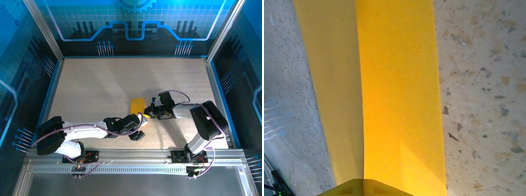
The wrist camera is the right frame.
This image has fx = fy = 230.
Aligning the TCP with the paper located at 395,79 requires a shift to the right.
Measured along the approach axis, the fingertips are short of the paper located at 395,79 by 2.3 cm.
